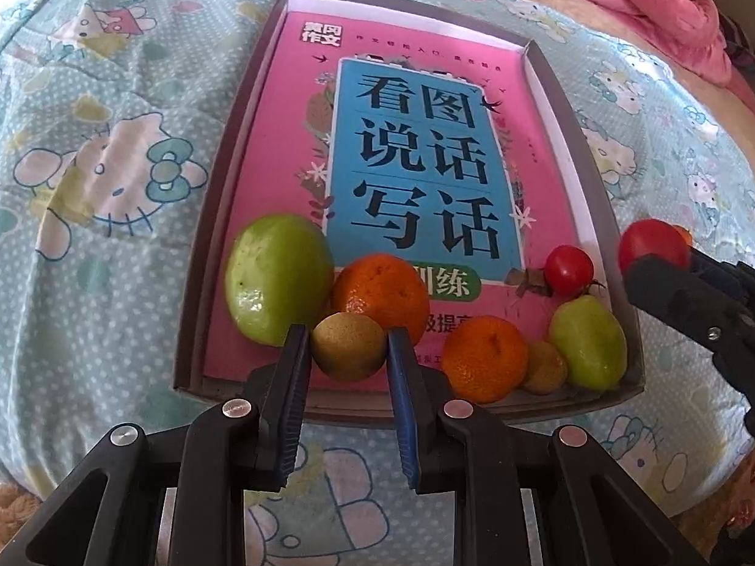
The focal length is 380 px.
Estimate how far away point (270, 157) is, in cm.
20.0
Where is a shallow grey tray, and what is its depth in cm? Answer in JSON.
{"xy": [214, 213], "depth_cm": 15.9}
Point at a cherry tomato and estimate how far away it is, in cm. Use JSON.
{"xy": [569, 269], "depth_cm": 18.0}
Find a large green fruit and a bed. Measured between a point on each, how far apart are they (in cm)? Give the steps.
Large green fruit: at (279, 287), depth ≈ 13.0 cm
Bed: at (55, 164), depth ≈ 17.1 cm
Offset across the image ≈ 16.4 cm
Depth offset = 17.1 − 13.0 = 4.1 cm
Distance = √(offset across the image² + depth offset²) = √(16.4² + 4.1²) = 16.9 cm
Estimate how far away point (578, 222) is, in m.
0.22
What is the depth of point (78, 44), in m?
0.20
